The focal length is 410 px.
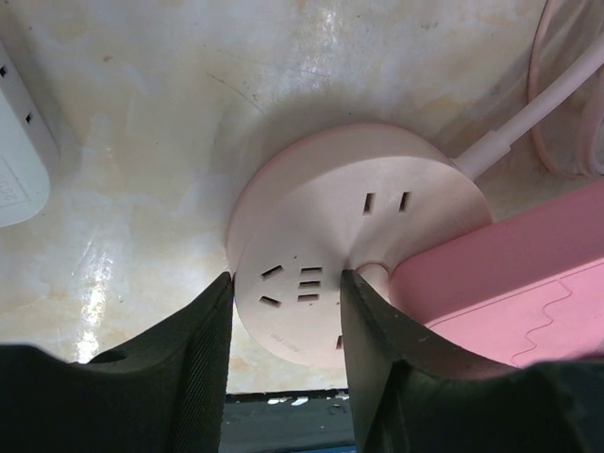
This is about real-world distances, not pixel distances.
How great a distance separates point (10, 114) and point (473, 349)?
15.1 cm

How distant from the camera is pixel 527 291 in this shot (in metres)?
0.120

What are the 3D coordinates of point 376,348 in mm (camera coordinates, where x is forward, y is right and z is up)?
(87, 16, -26)

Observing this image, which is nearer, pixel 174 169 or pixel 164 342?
pixel 164 342

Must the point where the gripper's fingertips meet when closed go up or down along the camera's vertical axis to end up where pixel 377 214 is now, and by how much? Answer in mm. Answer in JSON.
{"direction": "up", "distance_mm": 23}

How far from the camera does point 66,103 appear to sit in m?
0.116

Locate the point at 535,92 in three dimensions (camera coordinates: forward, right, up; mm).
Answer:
(166, 94, 54)

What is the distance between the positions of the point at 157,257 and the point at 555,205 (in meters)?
0.139

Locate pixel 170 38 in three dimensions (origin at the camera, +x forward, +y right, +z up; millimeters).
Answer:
(114, -38, 54)

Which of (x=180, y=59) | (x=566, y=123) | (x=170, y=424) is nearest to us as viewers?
(x=170, y=424)

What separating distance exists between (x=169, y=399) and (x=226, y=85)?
9.7cm

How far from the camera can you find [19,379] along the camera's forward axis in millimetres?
32

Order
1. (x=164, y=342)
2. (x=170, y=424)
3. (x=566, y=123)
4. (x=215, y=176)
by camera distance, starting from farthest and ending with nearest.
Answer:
(x=566, y=123)
(x=215, y=176)
(x=164, y=342)
(x=170, y=424)

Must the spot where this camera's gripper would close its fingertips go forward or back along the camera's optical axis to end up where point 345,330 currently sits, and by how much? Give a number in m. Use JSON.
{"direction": "back", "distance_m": 0.022}

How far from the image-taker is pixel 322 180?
124 mm

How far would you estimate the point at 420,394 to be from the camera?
0.059 m

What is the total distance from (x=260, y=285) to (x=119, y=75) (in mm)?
79

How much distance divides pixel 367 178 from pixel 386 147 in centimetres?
1.2

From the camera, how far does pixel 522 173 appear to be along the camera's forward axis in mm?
194

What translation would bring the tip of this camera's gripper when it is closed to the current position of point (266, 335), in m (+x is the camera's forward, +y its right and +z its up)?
(0.008, -0.009, -0.023)

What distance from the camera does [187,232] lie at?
155 mm

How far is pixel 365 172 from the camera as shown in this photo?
0.125 metres

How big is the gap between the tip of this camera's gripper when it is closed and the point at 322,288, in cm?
1.2

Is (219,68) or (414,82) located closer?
(219,68)

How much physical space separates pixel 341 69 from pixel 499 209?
11.7 cm

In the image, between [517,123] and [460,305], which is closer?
[460,305]

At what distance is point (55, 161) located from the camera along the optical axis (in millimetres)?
117
